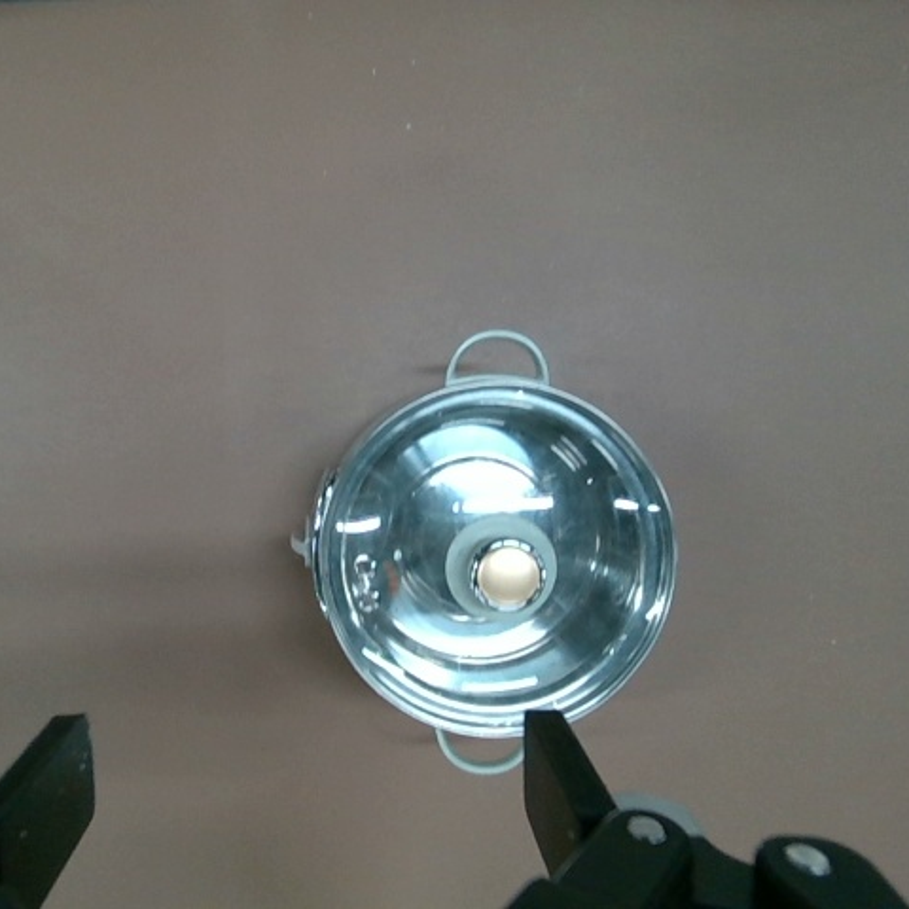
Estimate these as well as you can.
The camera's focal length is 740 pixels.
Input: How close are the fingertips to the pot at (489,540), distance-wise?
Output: 12.1 in.
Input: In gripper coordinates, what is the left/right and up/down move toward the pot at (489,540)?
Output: Right 3.8 in; down 1.0 in.
